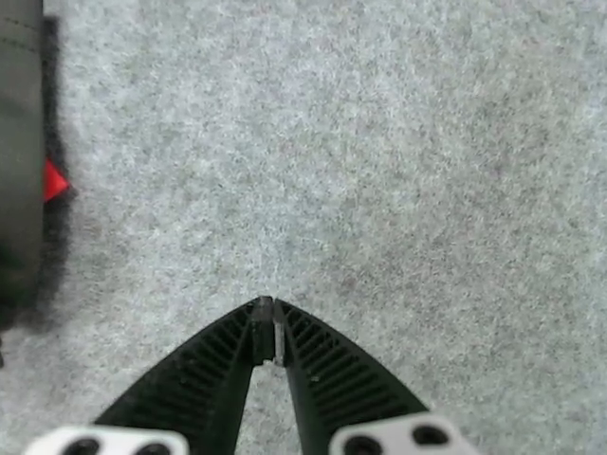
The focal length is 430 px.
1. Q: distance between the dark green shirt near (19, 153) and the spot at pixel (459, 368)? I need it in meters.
0.168 m or so.
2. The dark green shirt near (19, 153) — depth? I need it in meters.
Roughly 0.136 m from the viewpoint.
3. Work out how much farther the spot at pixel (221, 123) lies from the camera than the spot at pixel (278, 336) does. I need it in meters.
0.037 m.
